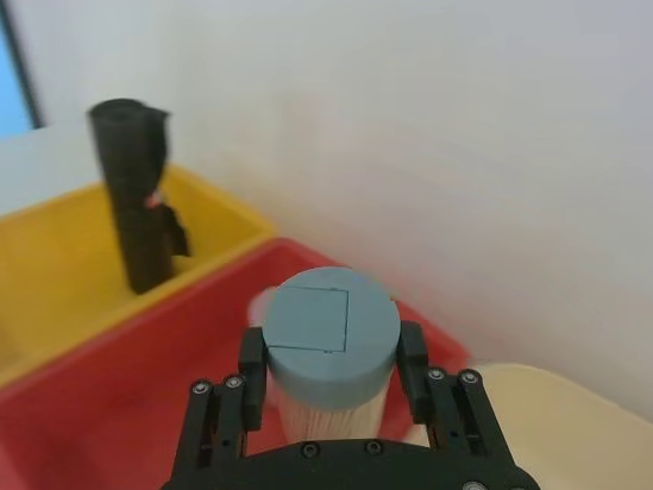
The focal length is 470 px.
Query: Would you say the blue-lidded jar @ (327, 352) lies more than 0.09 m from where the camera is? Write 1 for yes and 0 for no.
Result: 1
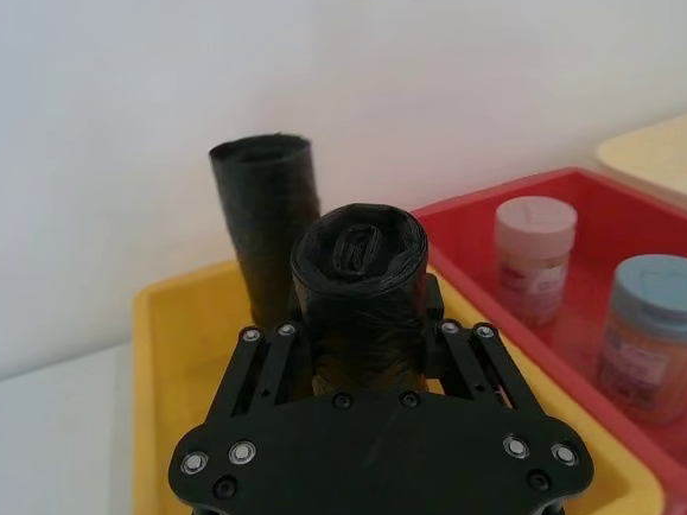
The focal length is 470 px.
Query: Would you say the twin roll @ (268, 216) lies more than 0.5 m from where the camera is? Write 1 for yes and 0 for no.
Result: 0
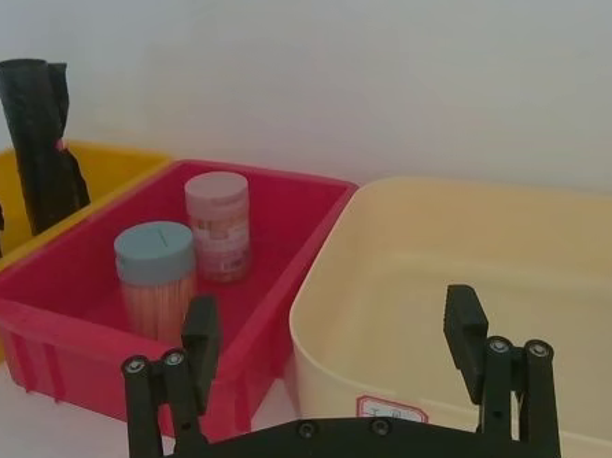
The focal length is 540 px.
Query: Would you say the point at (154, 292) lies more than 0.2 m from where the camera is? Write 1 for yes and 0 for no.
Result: 1
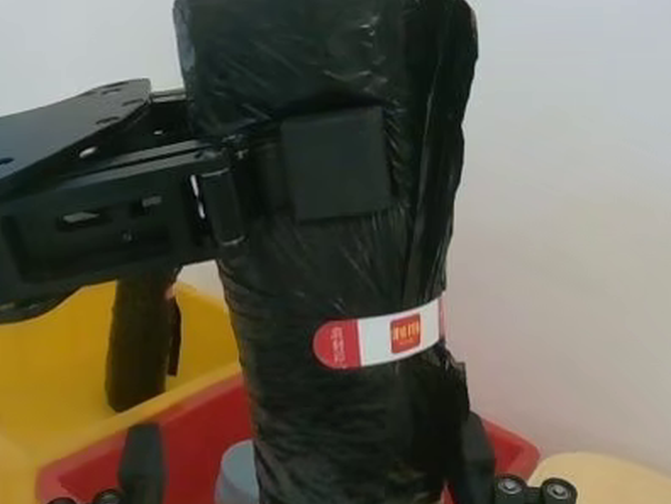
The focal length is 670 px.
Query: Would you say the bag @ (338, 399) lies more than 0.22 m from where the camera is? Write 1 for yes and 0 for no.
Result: 0
